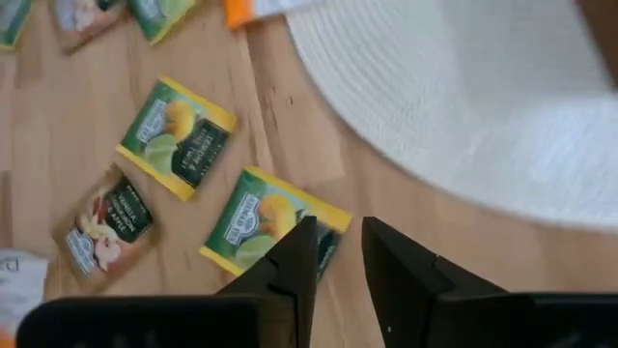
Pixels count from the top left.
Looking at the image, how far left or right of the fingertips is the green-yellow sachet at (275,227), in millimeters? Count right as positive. -35
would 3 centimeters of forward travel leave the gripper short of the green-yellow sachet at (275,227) Yes.
